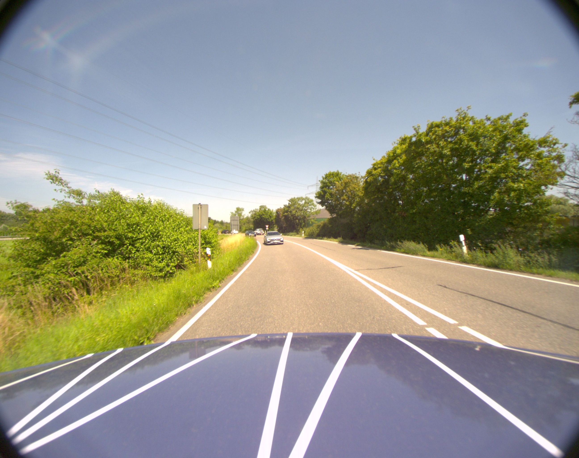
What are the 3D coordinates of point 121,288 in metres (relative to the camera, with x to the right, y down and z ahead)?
(-4.44, 1.50, 5.34)

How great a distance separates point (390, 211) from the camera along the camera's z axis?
51.0ft

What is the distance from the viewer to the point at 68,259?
5.04m

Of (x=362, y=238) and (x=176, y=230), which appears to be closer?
(x=176, y=230)

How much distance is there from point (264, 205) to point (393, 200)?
5254 centimetres

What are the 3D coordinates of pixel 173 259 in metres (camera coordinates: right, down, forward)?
(-4.77, 1.16, 8.25)

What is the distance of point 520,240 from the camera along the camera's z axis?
303 inches

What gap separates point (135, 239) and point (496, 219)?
14098 millimetres

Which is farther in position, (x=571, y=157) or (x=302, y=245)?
(x=302, y=245)

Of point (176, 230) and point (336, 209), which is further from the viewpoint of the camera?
point (336, 209)

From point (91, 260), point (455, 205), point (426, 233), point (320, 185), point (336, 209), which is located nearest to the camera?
point (91, 260)

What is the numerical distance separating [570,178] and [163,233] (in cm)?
1496

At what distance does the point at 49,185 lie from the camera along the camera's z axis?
6184 mm

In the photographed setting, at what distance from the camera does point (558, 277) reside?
542 cm

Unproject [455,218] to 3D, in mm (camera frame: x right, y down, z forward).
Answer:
(8375, -632, 10326)

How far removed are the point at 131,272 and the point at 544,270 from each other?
1189 cm

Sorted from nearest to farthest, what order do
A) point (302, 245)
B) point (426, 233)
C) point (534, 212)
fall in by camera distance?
1. point (534, 212)
2. point (426, 233)
3. point (302, 245)

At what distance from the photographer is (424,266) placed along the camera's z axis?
312 inches

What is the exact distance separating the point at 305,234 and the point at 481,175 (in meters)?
29.9

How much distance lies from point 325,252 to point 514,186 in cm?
930

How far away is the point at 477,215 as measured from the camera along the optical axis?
9.25 metres

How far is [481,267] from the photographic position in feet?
22.3

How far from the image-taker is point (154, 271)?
6982 mm
